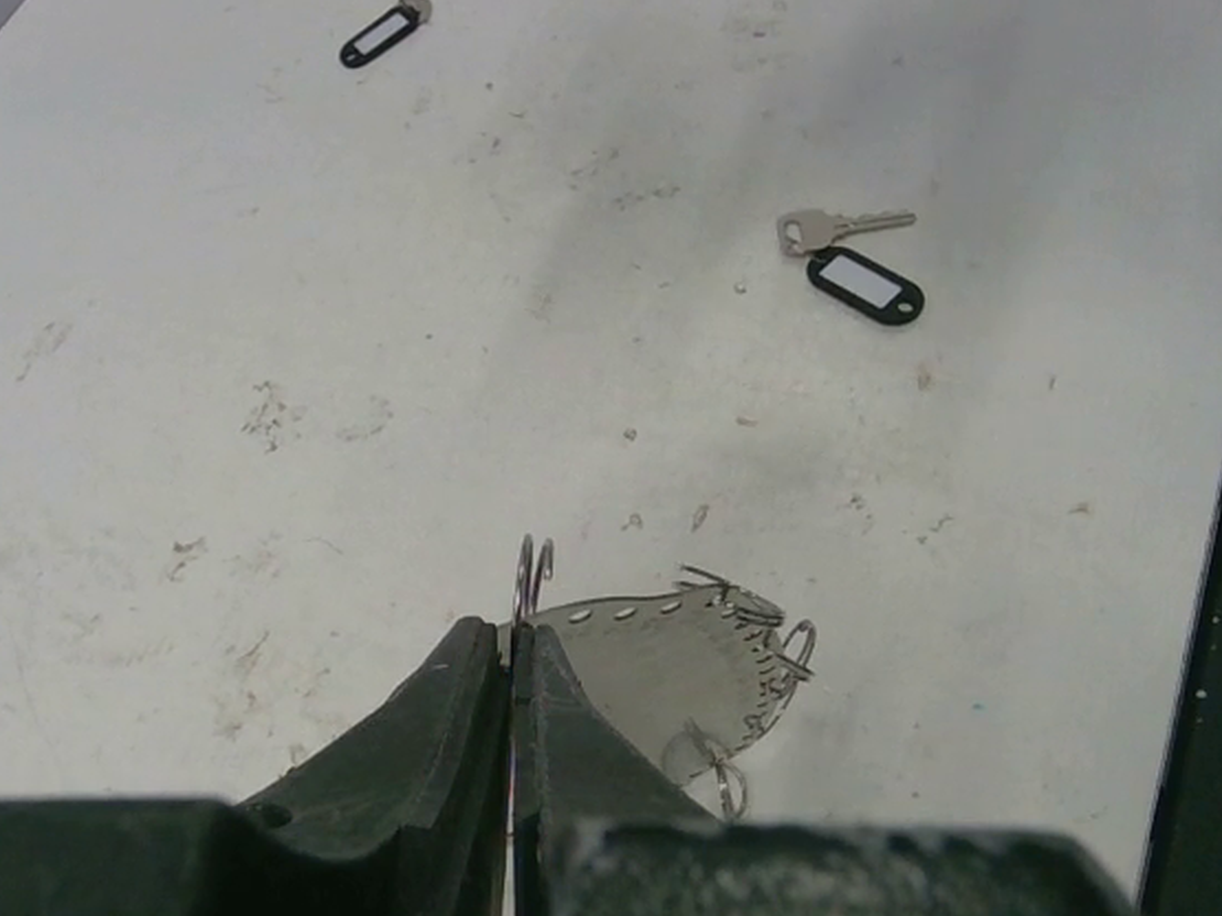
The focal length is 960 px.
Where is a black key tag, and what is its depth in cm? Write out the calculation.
Position in the image: (842, 271)
Edge pixels: (809, 258), (919, 313)
Apparent size = √((919 - 809)² + (313 - 258)²) = 123 px
Real size ≈ 4.8 cm
Depth = focal length · real size / apparent size = 960 · 4.8 / 123 = 37.5 cm
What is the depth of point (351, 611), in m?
0.361
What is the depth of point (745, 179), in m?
0.407
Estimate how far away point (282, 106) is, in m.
0.501
